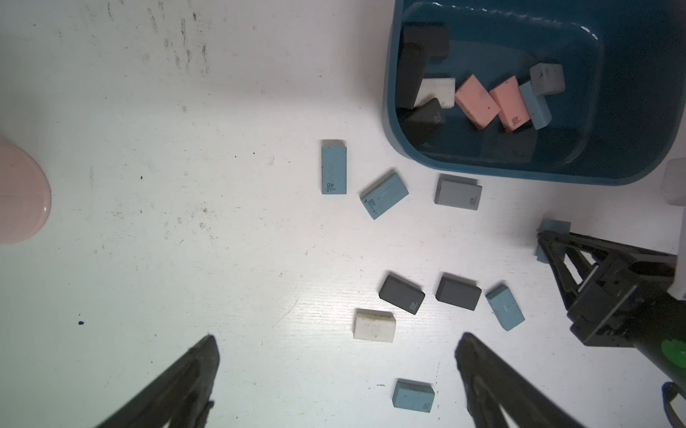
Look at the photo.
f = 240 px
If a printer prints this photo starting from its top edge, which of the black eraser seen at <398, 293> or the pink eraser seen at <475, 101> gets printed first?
The pink eraser
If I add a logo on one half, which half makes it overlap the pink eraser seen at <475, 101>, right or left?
Right
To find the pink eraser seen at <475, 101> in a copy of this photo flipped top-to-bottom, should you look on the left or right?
Right
